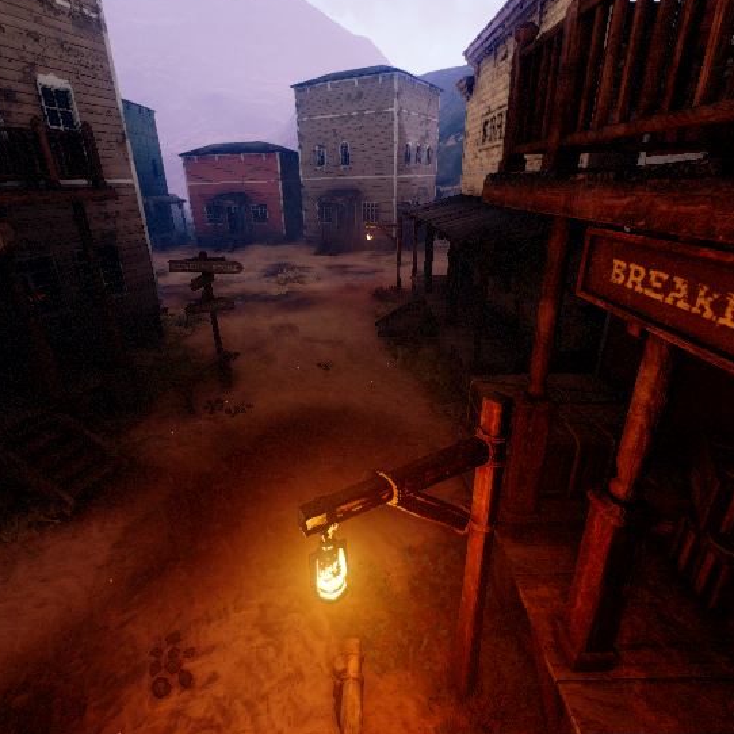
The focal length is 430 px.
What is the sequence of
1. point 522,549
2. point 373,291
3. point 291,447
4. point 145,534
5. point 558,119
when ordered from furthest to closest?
point 373,291
point 291,447
point 145,534
point 522,549
point 558,119

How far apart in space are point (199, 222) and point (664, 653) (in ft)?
129

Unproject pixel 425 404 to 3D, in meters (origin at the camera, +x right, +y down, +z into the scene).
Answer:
(1.37, 0.87, 10.26)

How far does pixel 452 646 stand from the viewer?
4904 millimetres

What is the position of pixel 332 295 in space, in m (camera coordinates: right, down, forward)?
(-1.64, -3.32, 20.13)

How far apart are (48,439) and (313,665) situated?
6375 mm

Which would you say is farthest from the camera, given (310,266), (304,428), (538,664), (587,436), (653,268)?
(310,266)

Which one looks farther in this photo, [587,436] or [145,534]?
[145,534]

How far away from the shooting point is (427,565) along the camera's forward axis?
5894mm

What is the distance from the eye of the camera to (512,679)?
14.9ft

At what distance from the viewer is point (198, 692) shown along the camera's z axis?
4450 millimetres

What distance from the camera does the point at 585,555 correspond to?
3484mm

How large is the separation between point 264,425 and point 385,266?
1928 centimetres

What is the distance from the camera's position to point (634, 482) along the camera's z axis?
3.08 m

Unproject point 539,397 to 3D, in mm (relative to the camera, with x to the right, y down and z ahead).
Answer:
(1824, 320, 4658)

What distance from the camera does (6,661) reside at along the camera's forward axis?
472 cm

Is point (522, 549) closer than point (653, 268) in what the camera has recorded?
No

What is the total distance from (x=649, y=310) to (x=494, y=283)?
40.1 ft

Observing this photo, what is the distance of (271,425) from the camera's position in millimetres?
9414

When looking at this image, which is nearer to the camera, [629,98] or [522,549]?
[629,98]

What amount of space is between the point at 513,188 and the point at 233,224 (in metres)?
37.0

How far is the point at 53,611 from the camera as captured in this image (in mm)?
5283

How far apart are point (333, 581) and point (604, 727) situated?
2.47 metres
